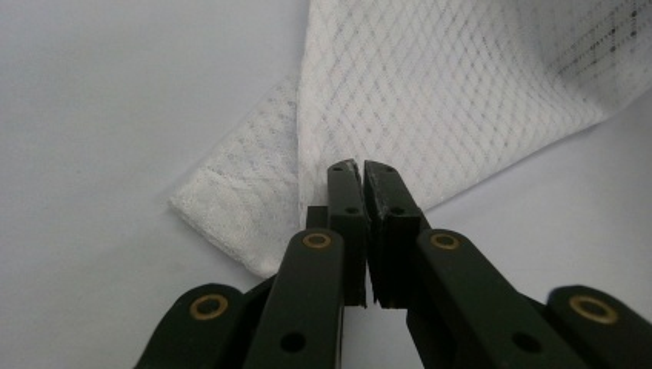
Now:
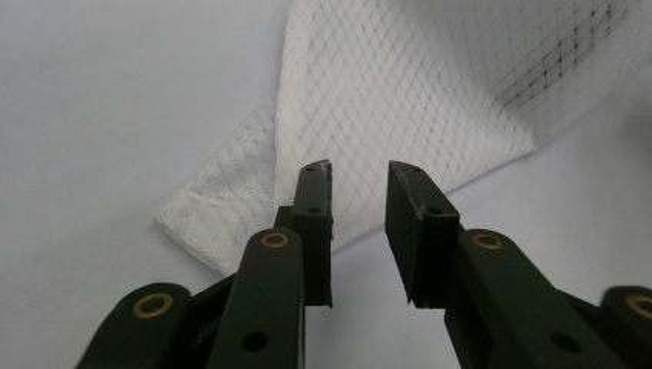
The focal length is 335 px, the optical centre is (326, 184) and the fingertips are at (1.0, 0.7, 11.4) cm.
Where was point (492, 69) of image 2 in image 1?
[546, 30]
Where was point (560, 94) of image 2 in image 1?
[632, 57]
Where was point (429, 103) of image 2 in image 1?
[472, 71]
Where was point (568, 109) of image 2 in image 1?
[643, 74]
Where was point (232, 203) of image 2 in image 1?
[256, 185]
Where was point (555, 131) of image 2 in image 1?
[628, 98]
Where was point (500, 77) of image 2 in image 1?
[555, 39]
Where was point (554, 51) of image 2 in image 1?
[626, 3]
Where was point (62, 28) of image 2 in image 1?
out of view
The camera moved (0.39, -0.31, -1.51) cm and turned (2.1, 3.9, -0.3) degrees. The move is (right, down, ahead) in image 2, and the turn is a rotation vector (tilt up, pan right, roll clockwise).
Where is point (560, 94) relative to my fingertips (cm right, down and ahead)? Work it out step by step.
In image 1: (632, 57)
Lens distortion: small
Without the rotation = (632, 57) rotated by (-2.1, -3.9, 0.3) degrees = (590, 79)
Shift in x = 590 − 560 = 30 px
Pixels from centre = 590 − 326 = 264 px
Depth = (focal length × move right − pixels from centre × move ahead) / shift = (335 × 0.39 − 264 × (-1.51)) / 30 = (130.65 − (-398.64)) / 30 = 529.29 / 30 = 17.6 cm
Right of the camera = (x − centre x) × depth / focal length = (560 − 326) × 17.6 / 335 = 12.3 cm
Down from the camera = (y − centre y) × depth / focal length = (94 − 184) × 17.6 / 335 = -4.7 cm
From the fingertips = (right, down, depth) − fingertips = (12.3, -4.7, 17.6) − (1.0, 0.7, 11.4) = (11.3, -5.4, 6.2) cm
Between the fingers? no
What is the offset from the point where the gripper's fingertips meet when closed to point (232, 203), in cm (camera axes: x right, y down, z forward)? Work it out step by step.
In image 1: (256, 185)
Lens distortion: small
Without the rotation = (256, 185) rotated by (-2.1, -3.9, 0.3) degrees = (232, 197)
Shift in y = 197 − 203 = -6 px, too small to triangulate
Estimated depth ≈ 11.9 cm
Right of the camera = (x − centre x) × depth / focal length = (232 − 326) × 11.9 / 335 = -3.3 cm
Down from the camera = (y − centre y) × depth / focal length = (203 − 184) × 11.9 / 335 = 0.7 cm
From the fingertips = (right, down, depth) − fingertips = (-3.3, 0.7, 11.9) − (1.0, 0.7, 11.4) = (-4.3, 0.0, 0.5) cm
Between the fingers? maybe
